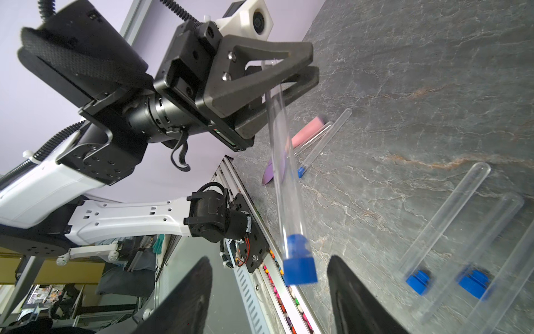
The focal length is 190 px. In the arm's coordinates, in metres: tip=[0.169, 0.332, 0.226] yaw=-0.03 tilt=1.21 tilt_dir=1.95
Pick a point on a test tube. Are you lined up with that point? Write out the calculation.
Test tube: pixel (438, 224)
Going straight down, the gripper lands at: (403, 283)
Offset right in the image ≈ 0.053 m
Offset up in the image ≈ 0.053 m
Image right, in the arm's axes = (cos(yaw), sin(yaw)) = (cos(-0.03), sin(-0.03)) = (1.000, -0.030)
Image up, in the arm's axes = (-sin(yaw), cos(yaw)) = (0.030, 1.000)
Move = offset right × image right + offset up × image up = 0.053 × (1.000, -0.030) + 0.053 × (0.030, 1.000) = (0.055, 0.051) m
New position = tip + move = (0.169, 0.332) + (0.055, 0.051) = (0.224, 0.383) m
Distance to move = √(0.055² + 0.051²) = 0.075 m
Lined up (within 0.02 m)? 0.075 ≥ 0.02, so no
